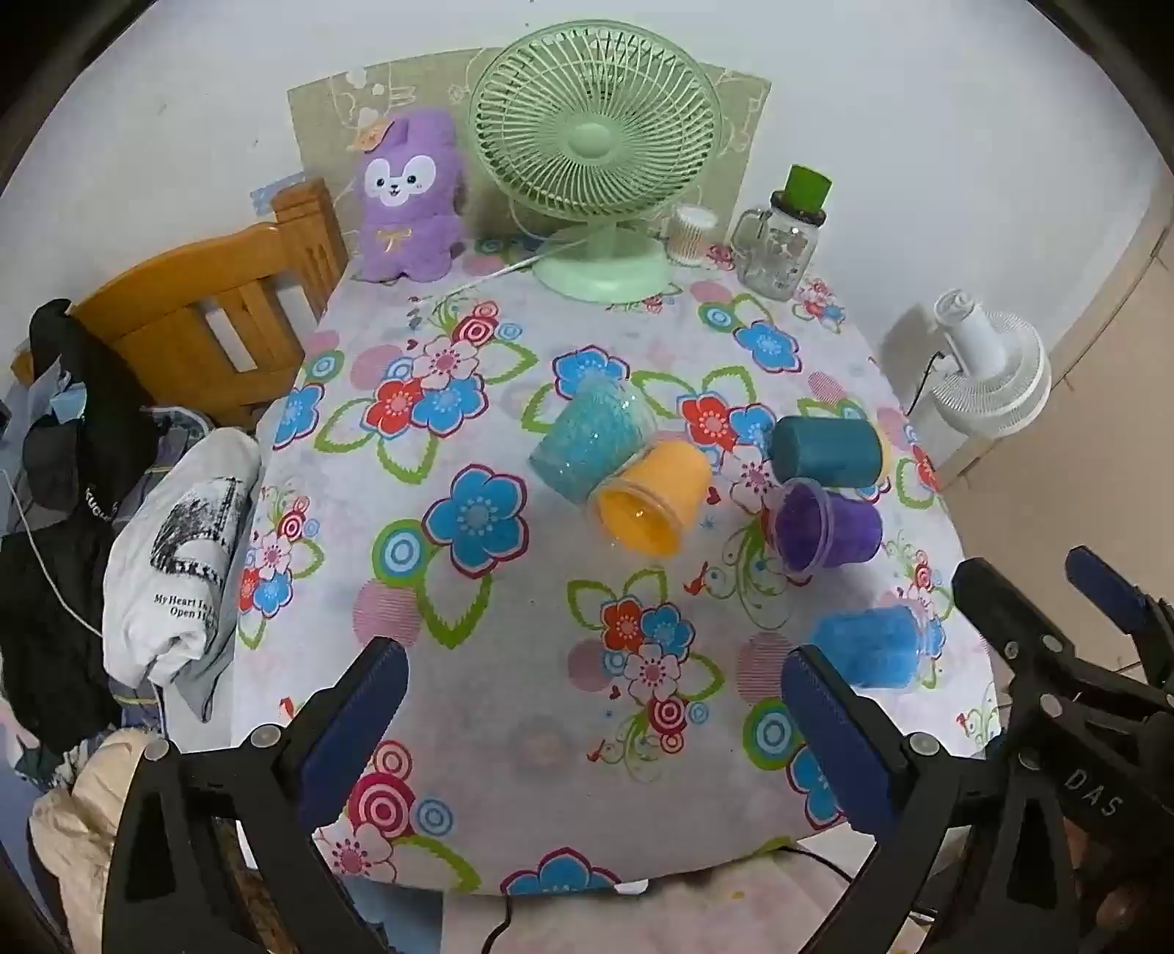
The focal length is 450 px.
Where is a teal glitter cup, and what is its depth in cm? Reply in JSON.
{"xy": [605, 425], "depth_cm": 32.1}
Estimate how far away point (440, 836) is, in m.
0.238
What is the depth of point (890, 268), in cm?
60.3
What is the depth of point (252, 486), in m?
0.509
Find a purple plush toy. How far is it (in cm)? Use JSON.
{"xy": [409, 166], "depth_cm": 36.9}
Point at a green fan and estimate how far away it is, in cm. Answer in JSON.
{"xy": [556, 147], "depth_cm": 28.0}
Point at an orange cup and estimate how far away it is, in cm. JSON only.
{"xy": [650, 501], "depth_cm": 29.1}
